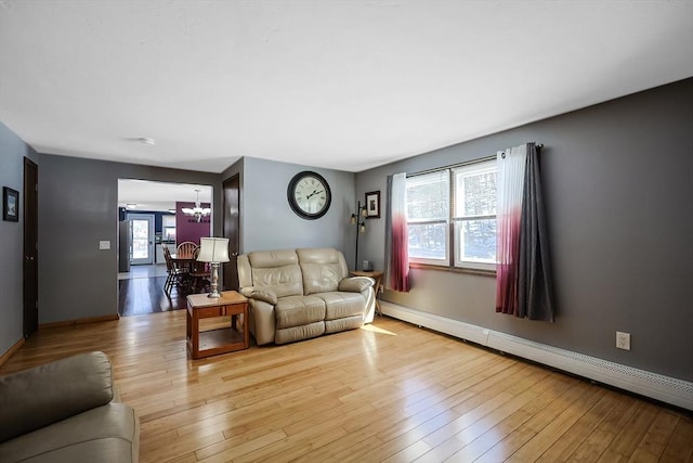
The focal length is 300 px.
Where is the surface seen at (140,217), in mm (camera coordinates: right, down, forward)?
(-7951, -543, 11711)

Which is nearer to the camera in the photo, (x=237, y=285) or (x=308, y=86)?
(x=308, y=86)

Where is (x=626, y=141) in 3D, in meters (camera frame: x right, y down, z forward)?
(2.20, -0.70, 2.38)

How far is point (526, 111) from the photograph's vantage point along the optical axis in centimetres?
266

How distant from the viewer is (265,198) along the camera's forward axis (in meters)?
4.37

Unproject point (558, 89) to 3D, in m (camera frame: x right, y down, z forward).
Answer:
(1.58, -1.06, 2.26)

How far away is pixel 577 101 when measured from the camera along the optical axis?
2.47 m

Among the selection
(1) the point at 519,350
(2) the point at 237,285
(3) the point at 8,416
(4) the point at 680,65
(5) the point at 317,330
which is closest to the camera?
(3) the point at 8,416

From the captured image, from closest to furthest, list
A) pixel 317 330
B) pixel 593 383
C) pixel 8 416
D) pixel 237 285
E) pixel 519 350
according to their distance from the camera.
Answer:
pixel 8 416 → pixel 593 383 → pixel 519 350 → pixel 317 330 → pixel 237 285

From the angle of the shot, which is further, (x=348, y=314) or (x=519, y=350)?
(x=348, y=314)

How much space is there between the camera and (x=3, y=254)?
2.92 meters

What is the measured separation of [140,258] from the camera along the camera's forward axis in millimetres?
11547

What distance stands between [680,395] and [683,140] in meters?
1.76

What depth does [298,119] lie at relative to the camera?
9.40ft

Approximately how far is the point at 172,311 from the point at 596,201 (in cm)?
557

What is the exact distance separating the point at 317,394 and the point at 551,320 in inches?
83.5

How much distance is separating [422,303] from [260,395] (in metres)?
2.42

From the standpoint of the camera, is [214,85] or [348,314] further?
[348,314]

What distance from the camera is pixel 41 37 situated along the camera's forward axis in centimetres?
163

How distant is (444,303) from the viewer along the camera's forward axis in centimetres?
375

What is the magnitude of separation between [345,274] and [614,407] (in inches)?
122

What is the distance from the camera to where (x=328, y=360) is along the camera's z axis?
117 inches

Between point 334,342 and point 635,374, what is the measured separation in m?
2.61
